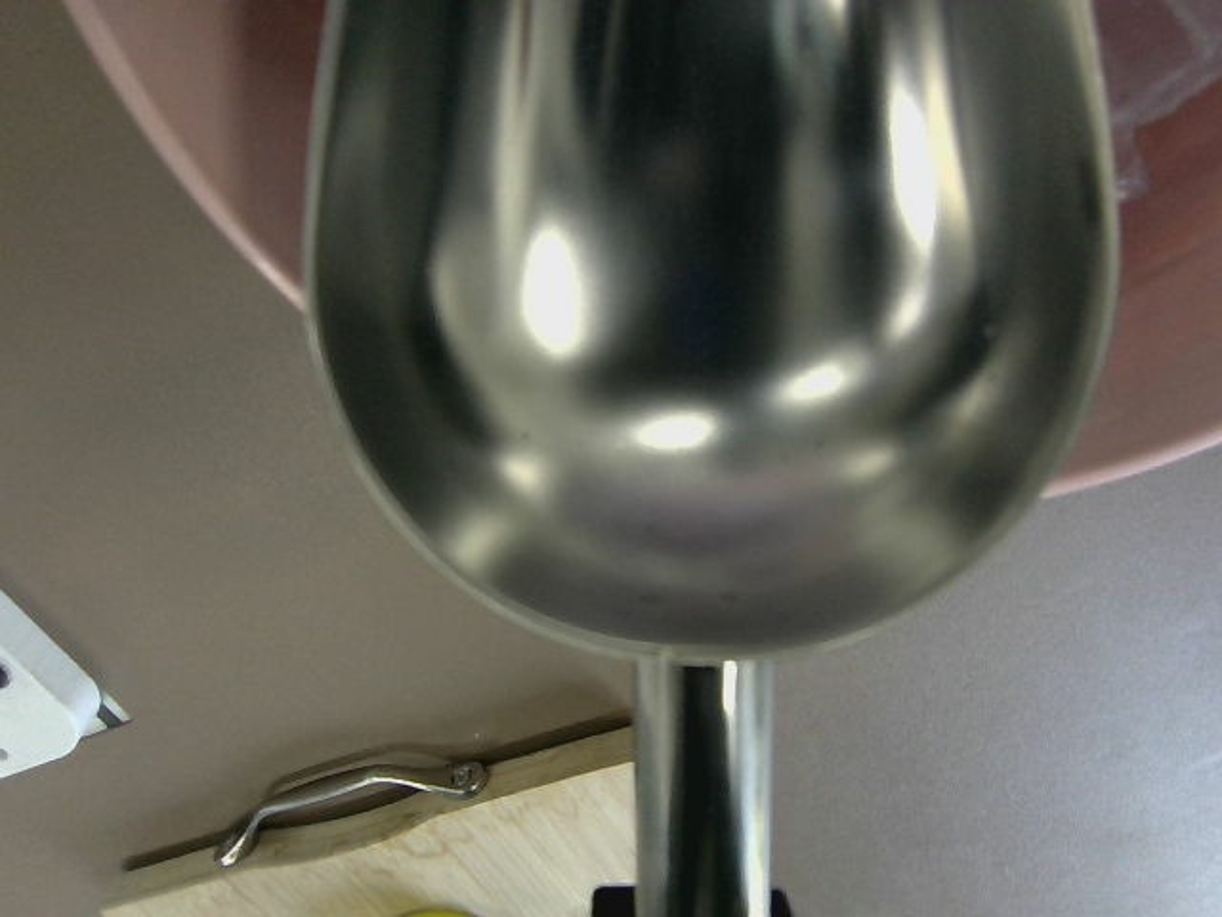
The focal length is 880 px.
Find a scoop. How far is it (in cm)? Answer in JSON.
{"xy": [711, 300], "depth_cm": 11.4}
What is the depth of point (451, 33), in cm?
11.3
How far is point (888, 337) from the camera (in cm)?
11.0
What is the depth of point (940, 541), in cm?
10.2
